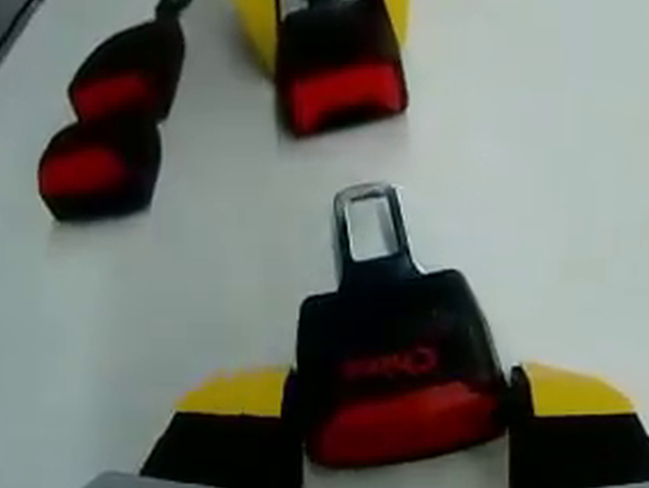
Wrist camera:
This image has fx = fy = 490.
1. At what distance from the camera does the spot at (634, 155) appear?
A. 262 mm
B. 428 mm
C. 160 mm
C
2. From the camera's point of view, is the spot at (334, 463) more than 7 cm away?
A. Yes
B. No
A
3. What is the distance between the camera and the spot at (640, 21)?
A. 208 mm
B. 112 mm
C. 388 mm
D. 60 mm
A
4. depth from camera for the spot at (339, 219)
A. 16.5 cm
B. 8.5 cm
A
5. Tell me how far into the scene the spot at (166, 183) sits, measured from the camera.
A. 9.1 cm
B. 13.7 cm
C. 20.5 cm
C
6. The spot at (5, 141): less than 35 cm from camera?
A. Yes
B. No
A
